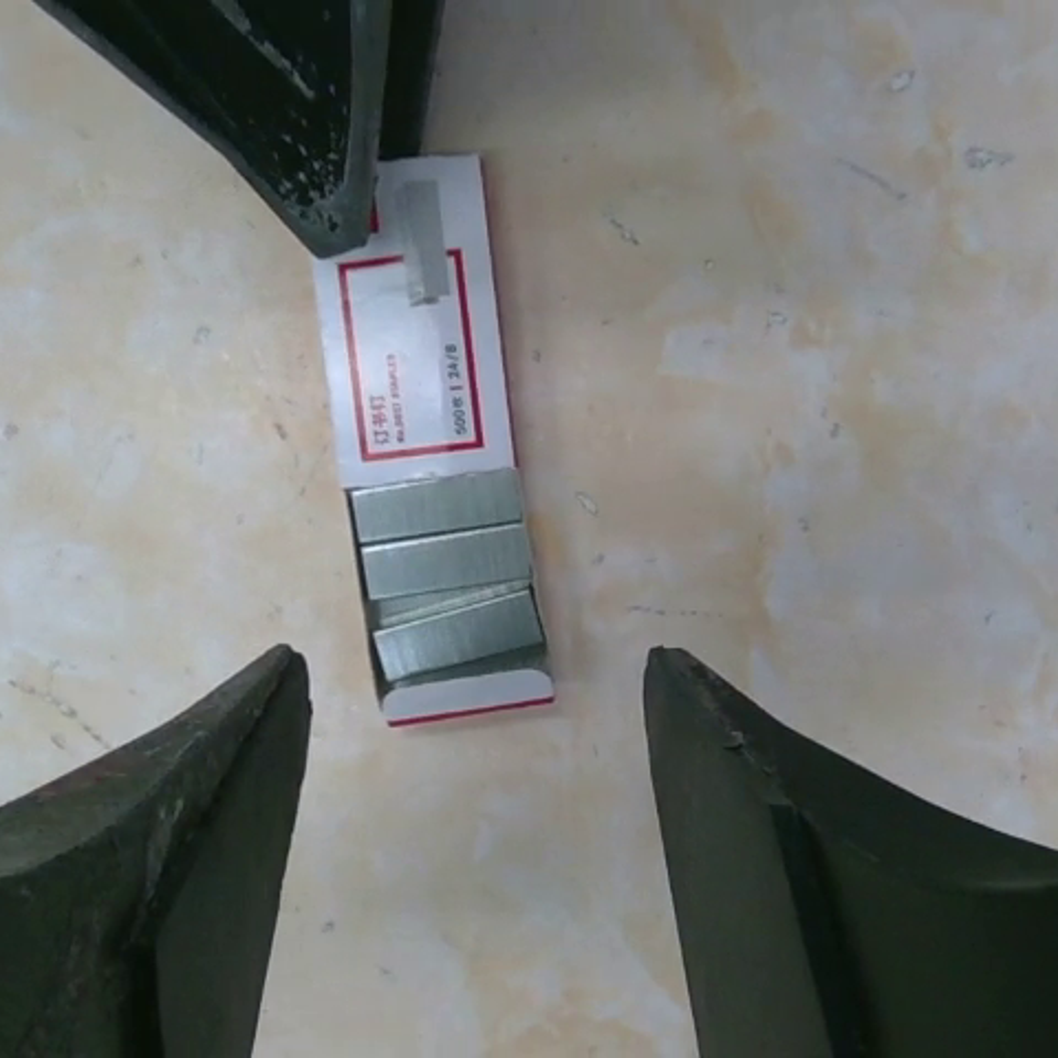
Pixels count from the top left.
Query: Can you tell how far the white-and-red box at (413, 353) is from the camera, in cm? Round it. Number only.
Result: 20
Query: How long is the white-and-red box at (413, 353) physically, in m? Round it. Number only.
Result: 0.07
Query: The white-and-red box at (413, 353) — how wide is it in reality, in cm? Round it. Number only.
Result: 4
